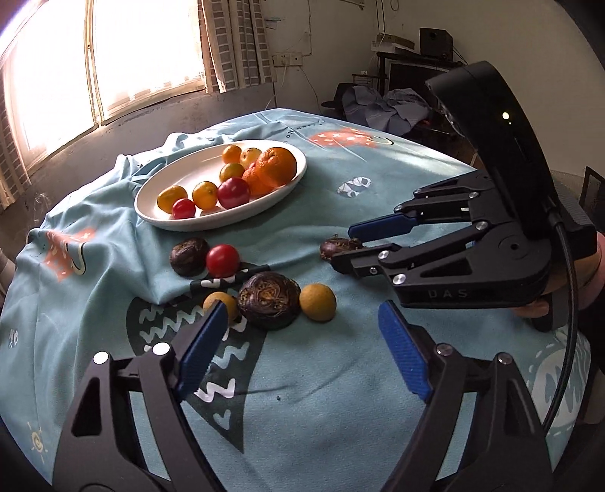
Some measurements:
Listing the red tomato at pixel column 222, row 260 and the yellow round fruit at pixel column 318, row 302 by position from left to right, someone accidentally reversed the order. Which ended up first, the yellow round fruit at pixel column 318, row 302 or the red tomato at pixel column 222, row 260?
the yellow round fruit
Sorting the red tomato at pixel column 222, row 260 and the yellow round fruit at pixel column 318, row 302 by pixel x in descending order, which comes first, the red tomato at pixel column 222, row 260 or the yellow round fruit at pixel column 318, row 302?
the yellow round fruit
